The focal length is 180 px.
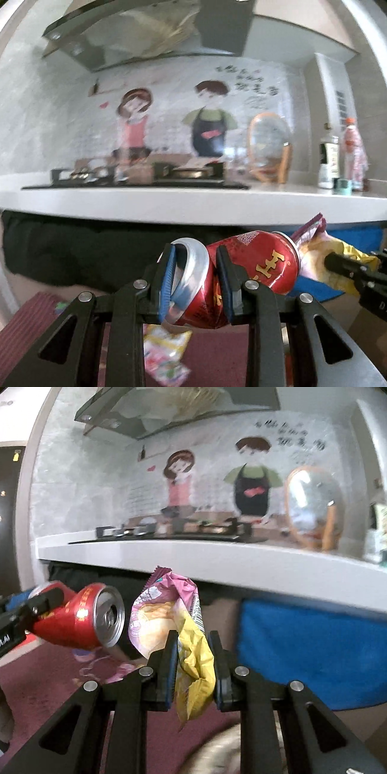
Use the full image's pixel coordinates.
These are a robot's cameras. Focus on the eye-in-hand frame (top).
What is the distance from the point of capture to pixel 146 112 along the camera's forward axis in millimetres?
847

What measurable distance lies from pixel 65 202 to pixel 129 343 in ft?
1.121

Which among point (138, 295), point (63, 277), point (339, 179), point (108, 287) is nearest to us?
point (138, 295)

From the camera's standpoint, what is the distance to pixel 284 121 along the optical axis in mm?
743

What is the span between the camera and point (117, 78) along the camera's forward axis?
2.727 feet

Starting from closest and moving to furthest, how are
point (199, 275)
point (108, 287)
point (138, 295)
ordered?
point (138, 295) < point (199, 275) < point (108, 287)

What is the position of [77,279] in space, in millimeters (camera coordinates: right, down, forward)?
(-275, 201, 333)

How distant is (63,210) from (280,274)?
0.372 metres

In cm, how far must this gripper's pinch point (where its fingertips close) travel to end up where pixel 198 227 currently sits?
16.0

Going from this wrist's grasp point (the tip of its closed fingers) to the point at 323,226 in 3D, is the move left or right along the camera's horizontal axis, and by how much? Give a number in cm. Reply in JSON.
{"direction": "right", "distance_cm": 12.7}

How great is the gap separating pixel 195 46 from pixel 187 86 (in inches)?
9.44

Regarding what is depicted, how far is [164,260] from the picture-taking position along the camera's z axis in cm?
9.7

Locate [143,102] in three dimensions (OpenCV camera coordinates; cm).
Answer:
(-25.4, -47.3, 84.2)

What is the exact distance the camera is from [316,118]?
711 millimetres

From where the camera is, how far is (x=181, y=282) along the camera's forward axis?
0.300 feet

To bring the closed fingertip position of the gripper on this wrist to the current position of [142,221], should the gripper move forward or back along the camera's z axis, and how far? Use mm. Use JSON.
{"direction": "forward", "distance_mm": 160}

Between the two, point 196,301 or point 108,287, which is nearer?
point 196,301

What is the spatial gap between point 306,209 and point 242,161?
604mm

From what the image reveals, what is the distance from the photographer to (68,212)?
11.67 inches

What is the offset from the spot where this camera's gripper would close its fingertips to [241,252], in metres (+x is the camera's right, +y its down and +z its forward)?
(0.033, 0.002, -0.006)

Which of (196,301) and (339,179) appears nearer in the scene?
(196,301)

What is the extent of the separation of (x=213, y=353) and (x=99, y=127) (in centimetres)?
107.7

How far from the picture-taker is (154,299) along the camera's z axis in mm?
68

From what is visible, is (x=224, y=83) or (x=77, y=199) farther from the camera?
(x=224, y=83)

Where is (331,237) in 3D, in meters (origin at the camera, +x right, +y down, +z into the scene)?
(0.138, 0.043, 0.141)

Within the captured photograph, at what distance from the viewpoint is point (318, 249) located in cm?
14.3

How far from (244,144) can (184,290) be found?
83.5 centimetres
